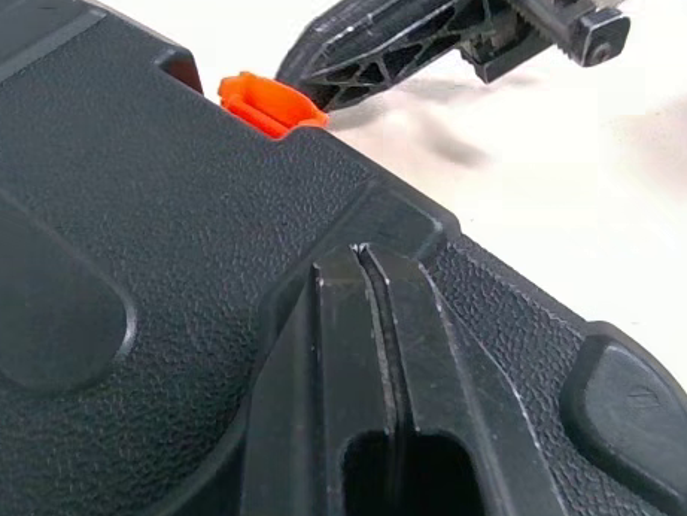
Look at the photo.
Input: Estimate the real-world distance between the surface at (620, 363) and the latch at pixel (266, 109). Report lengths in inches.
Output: approx. 3.9 inches
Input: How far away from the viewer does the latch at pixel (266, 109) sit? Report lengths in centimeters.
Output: approx. 14.8 centimeters
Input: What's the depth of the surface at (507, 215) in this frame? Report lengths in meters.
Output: approx. 0.173 meters
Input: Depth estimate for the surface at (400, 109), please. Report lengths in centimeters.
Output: approx. 18.6 centimeters
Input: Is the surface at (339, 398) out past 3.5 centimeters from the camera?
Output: yes
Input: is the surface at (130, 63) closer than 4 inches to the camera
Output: no
